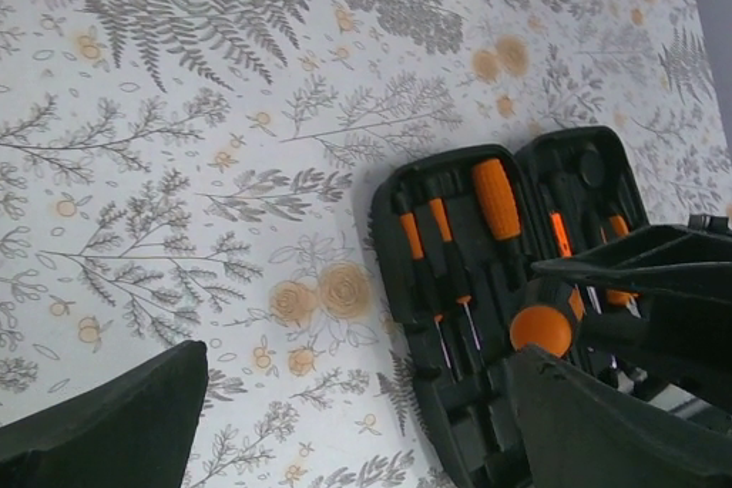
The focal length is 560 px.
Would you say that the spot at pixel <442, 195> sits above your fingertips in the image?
Yes.

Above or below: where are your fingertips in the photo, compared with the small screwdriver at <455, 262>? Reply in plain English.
The fingertips appear below the small screwdriver at <455, 262> in the photo.

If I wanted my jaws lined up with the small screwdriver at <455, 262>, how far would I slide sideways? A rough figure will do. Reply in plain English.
The lateral move that lines the hand up with the small screwdriver at <455, 262> is 0.07 meters to the right.

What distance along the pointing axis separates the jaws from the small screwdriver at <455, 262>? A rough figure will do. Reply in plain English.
Projected onto the approach axis, the distance from the fingertips to the small screwdriver at <455, 262> comes to 0.19 meters.

